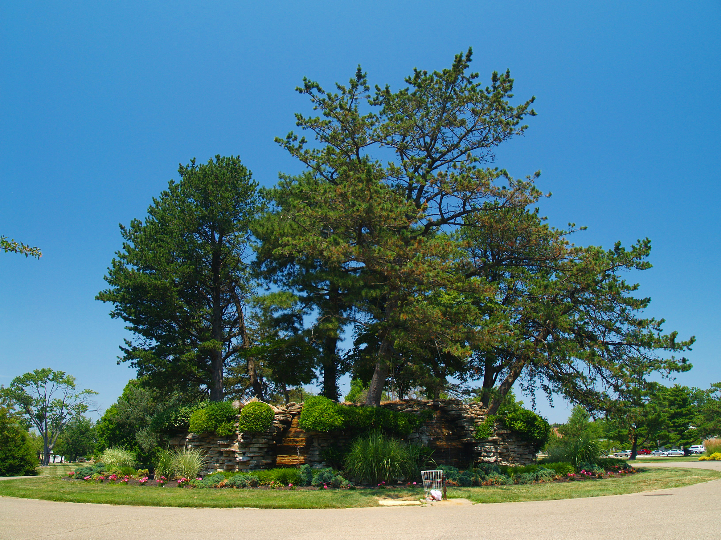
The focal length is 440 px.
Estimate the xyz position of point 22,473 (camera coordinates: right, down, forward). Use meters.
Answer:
(-16.52, 9.99, 21.33)

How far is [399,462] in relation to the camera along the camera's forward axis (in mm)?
13305

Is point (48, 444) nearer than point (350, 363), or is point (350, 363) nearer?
point (350, 363)

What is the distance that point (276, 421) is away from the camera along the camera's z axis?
1539 centimetres

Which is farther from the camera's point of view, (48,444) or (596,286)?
(48,444)

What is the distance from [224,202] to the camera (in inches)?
899

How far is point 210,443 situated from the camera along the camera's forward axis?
15.4 metres

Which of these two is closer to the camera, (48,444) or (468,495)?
(468,495)

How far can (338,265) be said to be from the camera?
1667 centimetres

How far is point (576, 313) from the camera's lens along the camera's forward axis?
1744 centimetres

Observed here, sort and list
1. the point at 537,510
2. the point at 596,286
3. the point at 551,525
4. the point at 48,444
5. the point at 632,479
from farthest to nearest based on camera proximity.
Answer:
1. the point at 48,444
2. the point at 596,286
3. the point at 632,479
4. the point at 537,510
5. the point at 551,525

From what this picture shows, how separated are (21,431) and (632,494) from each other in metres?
27.4

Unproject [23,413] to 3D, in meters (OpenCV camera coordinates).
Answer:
(-27.52, 11.71, 35.66)

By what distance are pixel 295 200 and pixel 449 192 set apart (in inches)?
246

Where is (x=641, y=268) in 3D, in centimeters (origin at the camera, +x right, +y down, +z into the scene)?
(1033, -4, 1605)

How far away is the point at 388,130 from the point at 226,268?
40.8 feet

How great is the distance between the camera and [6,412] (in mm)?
22969

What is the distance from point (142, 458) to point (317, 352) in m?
16.3

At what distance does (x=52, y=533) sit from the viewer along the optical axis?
6645 mm

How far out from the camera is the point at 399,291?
14.5m

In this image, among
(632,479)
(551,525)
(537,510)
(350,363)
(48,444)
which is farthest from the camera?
(48,444)

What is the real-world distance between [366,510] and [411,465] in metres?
4.65

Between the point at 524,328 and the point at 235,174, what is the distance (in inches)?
648
